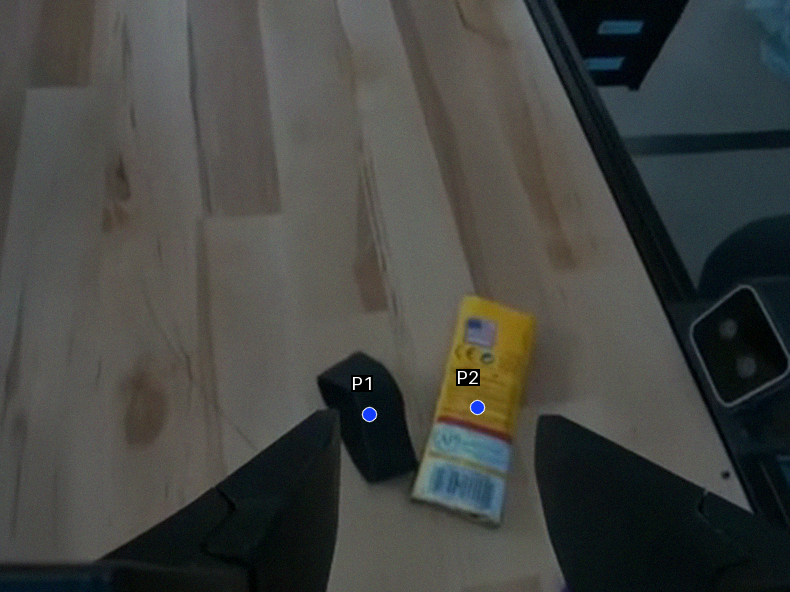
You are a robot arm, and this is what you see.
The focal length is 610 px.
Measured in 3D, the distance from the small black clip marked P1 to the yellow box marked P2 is 4.5 centimetres.
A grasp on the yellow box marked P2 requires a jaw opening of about 3.2 centimetres.
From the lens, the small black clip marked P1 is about 24.0 centimetres away.
